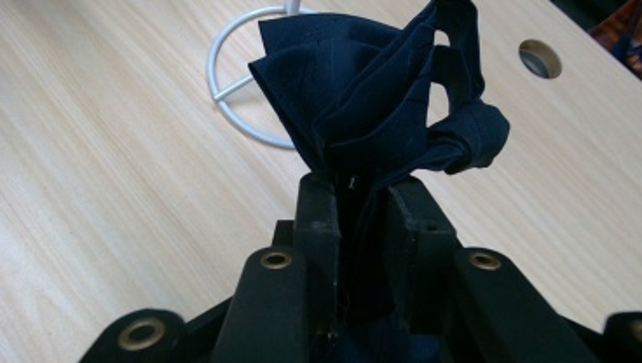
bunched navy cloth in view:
true
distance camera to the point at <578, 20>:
1403 millimeters
